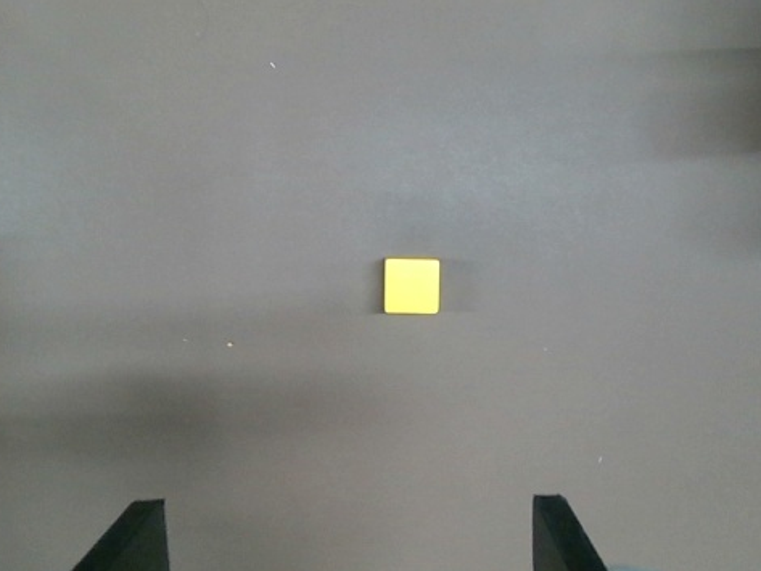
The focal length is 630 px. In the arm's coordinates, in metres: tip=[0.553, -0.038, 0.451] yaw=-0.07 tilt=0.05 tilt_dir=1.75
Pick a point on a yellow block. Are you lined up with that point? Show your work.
Yellow block: pixel (412, 285)
Spot straight below the gripper: (381, 310)
Gap right in the picture ~ 0.029 m
Gap up in the picture ~ 0.028 m
Picture right, in the arm's axes = (cos(yaw), sin(yaw)) = (cos(-0.07), sin(-0.07)) = (0.998, -0.070)
Picture up, in the arm's axes = (-sin(yaw), cos(yaw)) = (0.070, 0.998)
Move = gap right * picture right + gap up * picture up = 0.029 * (0.998, -0.070) + 0.028 * (0.070, 0.998) = (0.031, 0.026) m
New position = tip + move = (0.553, -0.038) + (0.031, 0.026) = (0.584, -0.012) m
Length of the move = sqrt(0.031**2 + 0.026**2) = 0.040 m
Lined up (within 0.02 m)? 0.040 >= 0.02, so no
